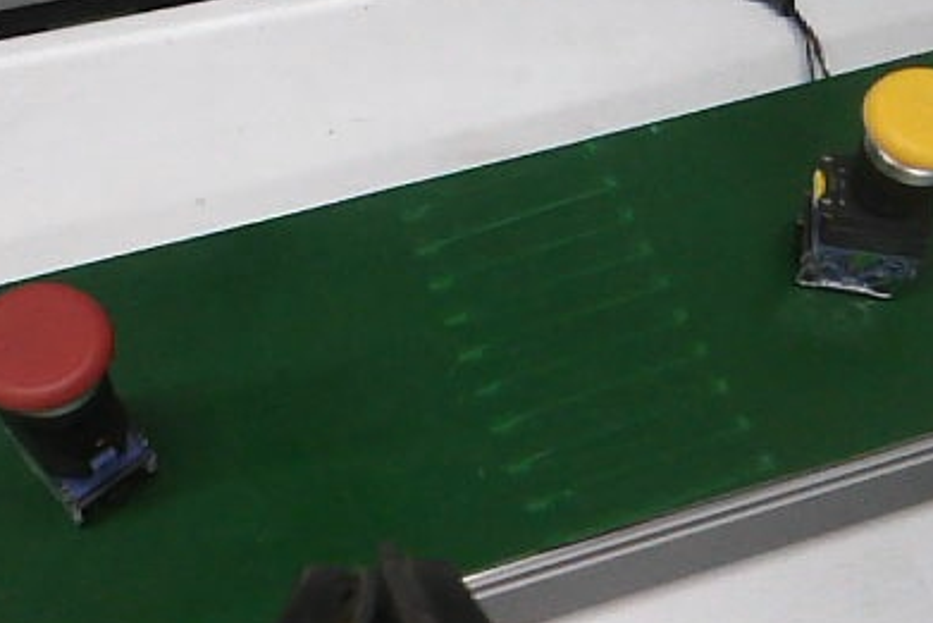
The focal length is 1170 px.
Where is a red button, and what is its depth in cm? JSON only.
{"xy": [36, 354], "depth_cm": 29.8}
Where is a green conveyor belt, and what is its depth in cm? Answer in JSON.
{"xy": [492, 366], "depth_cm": 38.7}
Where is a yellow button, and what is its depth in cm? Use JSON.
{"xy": [931, 118], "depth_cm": 35.5}
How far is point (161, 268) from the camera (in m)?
0.403
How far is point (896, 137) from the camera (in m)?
0.355
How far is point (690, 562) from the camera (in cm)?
40.9
